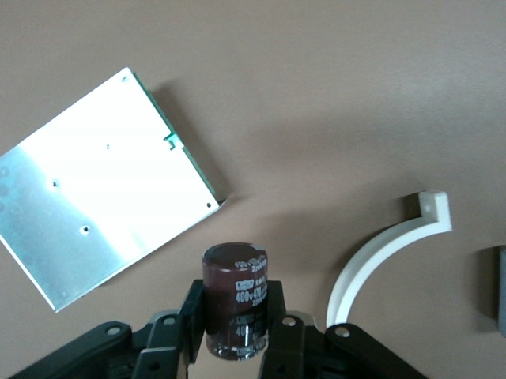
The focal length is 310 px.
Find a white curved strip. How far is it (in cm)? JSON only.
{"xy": [435, 221], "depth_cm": 19.8}
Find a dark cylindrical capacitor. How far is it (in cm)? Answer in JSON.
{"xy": [234, 266], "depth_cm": 12.9}
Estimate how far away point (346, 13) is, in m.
0.206
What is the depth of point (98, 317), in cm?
23.8
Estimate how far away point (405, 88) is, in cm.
21.0
